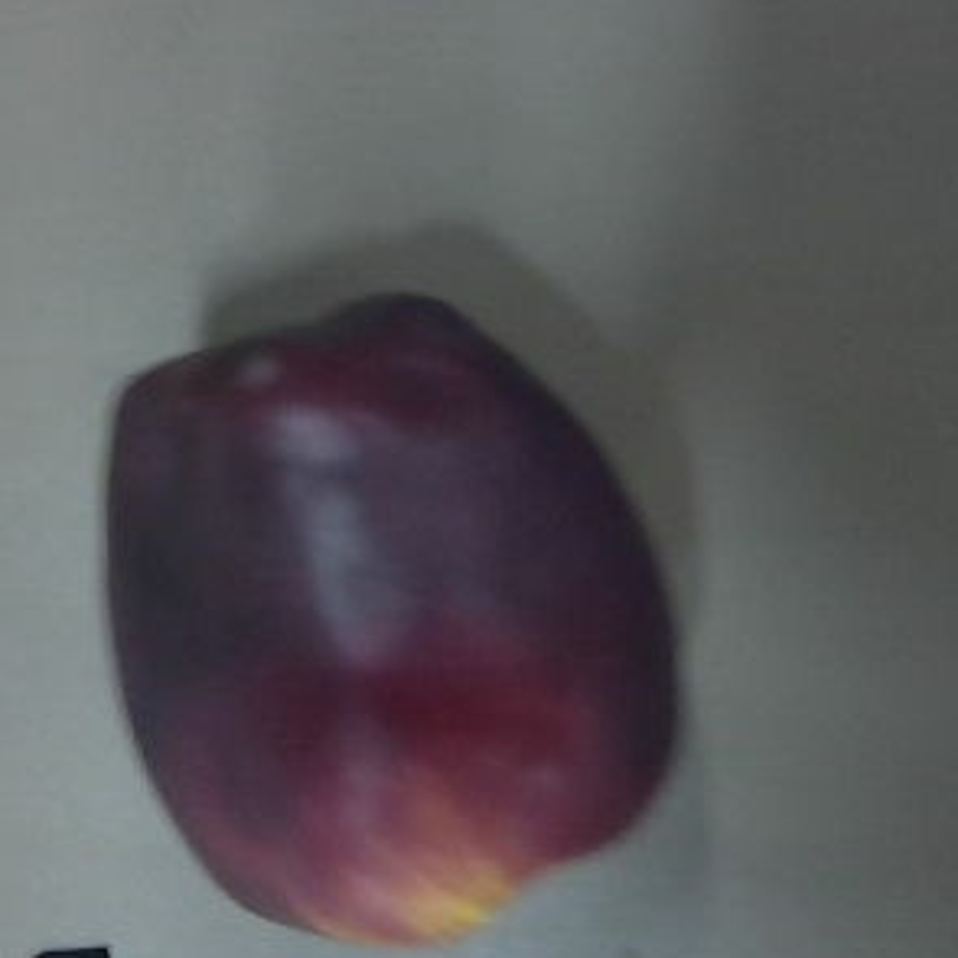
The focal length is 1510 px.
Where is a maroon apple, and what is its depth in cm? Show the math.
Pixel: (389, 624)
Opposite edges: (295, 328), (478, 919)
Span in the image = √((478 - 295)² + (919 - 328)²) = 619 px
Physical span ≈ 8.6 cm
Distance from the camera = focal length · physical span / span in the image = 1510 · 8.6 / 619 = 21.0 cm
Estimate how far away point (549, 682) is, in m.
0.21
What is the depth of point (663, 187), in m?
0.23
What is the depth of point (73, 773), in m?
0.25
